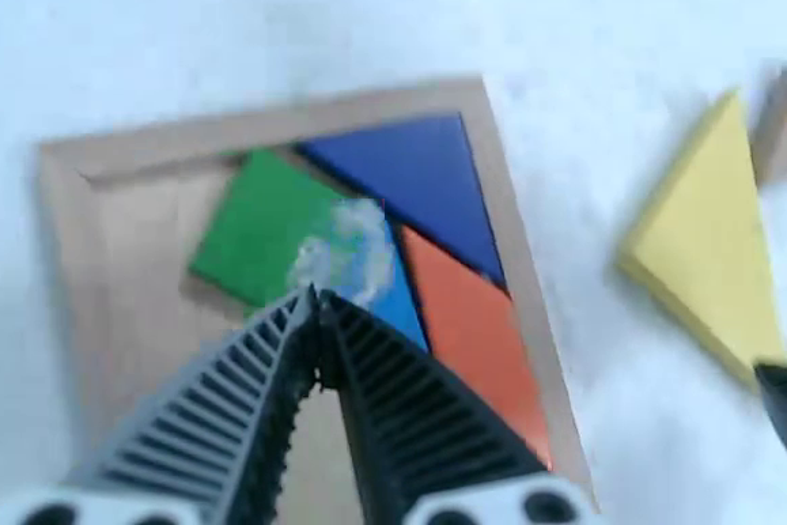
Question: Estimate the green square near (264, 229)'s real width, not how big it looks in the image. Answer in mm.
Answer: 21 millimetres

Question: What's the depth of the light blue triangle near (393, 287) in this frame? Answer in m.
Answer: 0.151 metres

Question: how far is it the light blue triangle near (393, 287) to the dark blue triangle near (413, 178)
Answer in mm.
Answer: 28 millimetres

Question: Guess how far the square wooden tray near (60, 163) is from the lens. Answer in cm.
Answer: 14.2 centimetres

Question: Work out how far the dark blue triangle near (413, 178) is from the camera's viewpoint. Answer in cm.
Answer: 15.6 centimetres

